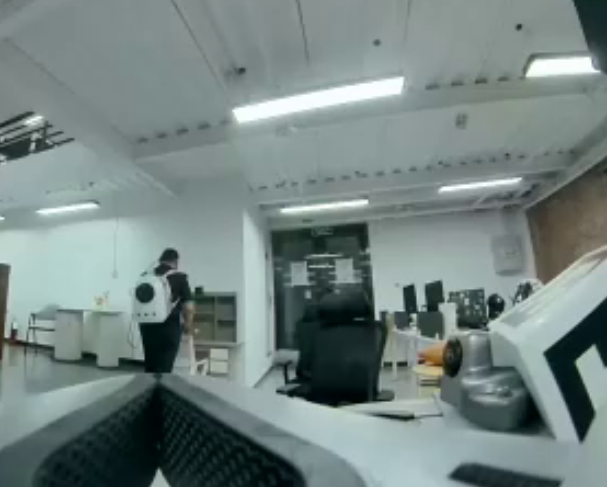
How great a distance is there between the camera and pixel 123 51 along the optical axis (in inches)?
72.36

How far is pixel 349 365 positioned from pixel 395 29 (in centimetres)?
220.1

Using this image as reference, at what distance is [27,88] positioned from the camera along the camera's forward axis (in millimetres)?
1585

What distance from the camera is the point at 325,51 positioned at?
228.6cm

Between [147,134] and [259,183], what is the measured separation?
6.391ft

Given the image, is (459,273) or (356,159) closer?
(356,159)

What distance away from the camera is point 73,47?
5.396ft

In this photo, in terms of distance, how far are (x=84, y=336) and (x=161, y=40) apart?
3.760m

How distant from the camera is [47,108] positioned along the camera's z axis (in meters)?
1.832

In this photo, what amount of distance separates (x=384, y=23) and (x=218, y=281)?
10.251ft

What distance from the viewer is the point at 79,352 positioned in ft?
11.645

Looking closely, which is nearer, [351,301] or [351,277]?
[351,301]

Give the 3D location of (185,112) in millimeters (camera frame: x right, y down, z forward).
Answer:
(-992, -1188, 2727)

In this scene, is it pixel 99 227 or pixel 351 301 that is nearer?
pixel 351 301

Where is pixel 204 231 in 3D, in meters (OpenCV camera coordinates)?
(-1.212, -0.146, 4.087)

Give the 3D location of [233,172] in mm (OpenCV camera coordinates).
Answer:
(-851, -910, 4158)

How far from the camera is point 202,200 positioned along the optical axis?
416.5cm

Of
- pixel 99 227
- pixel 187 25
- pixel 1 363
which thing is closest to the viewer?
pixel 187 25

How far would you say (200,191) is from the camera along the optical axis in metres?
4.180

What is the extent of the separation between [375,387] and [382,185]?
3.218 meters

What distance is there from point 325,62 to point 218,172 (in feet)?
7.068

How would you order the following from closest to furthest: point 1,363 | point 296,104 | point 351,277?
point 296,104 → point 1,363 → point 351,277

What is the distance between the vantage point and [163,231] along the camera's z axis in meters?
4.044
